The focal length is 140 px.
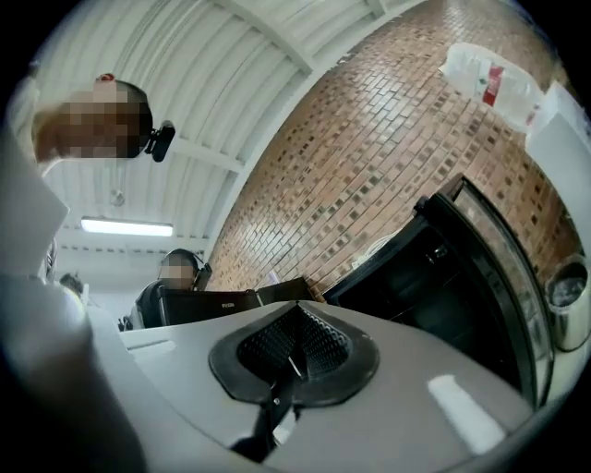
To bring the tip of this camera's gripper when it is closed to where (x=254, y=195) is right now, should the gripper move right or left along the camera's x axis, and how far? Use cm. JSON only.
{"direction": "left", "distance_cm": 41.8}

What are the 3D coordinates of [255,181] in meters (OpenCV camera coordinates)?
(-0.428, -0.541, 1.370)

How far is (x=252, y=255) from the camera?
4.238 ft

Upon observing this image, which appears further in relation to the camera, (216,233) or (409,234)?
(216,233)

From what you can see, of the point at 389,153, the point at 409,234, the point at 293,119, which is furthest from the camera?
the point at 293,119

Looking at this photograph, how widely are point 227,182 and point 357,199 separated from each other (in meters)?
1.782

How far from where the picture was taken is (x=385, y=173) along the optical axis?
2.066 feet

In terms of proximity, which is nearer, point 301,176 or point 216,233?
point 301,176

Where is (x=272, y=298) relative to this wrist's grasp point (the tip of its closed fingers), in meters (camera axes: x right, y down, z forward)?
(-0.105, 0.259, 0.517)

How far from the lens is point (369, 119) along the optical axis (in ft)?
2.209

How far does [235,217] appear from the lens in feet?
5.147

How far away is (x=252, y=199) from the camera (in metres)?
1.371

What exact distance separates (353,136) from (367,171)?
278 millimetres

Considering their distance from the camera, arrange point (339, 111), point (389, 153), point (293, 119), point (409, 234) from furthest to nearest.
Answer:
point (293, 119)
point (339, 111)
point (389, 153)
point (409, 234)

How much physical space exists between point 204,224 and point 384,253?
8.323 feet

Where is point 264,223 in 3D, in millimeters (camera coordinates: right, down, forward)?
(-281, -92, 1208)

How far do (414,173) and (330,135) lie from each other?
0.610 metres

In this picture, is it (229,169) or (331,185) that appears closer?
(331,185)

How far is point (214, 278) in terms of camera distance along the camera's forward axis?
1923mm

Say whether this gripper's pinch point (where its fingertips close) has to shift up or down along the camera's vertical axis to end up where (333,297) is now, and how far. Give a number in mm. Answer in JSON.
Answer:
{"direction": "down", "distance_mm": 136}

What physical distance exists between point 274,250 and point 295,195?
461 mm

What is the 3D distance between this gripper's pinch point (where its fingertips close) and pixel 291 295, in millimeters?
673

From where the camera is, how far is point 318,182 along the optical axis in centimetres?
89.3

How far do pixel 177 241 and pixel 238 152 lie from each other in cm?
178.5

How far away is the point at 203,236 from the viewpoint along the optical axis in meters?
2.271

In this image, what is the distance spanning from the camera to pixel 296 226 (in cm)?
97.7

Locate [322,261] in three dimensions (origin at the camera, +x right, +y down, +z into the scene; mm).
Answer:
(159, 173, 828)
